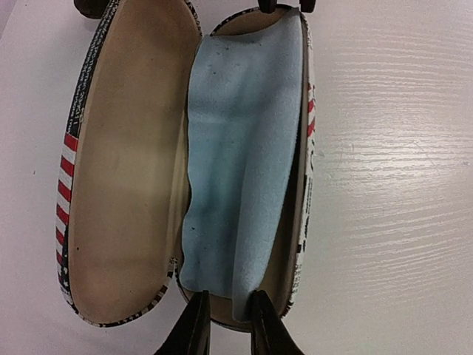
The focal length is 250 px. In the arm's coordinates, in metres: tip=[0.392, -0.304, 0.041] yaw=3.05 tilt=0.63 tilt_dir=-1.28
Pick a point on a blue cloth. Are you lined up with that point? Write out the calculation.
Blue cloth: at (245, 85)
Where the gripper would land if it went straight down: (228, 303)
Offset right in the image ≈ 0.005 m
Offset up in the image ≈ 0.097 m
Image right, in the arm's axes = (cos(yaw), sin(yaw)) = (cos(3.05), sin(3.05)) = (-0.996, 0.091)
Image up, in the arm's axes = (-sin(yaw), cos(yaw)) = (-0.091, -0.996)
Move = offset right × image right + offset up × image up = 0.005 × (-0.996, 0.091) + 0.097 × (-0.091, -0.996) = (-0.014, -0.096) m
Goal = tip + move = (0.392, -0.304) + (-0.014, -0.096) = (0.378, -0.400) m
Length of the move = √((-0.014)² + (-0.096)²) = 0.097 m
Lined up (within 0.02 m)? 0.097 ≥ 0.02, so no
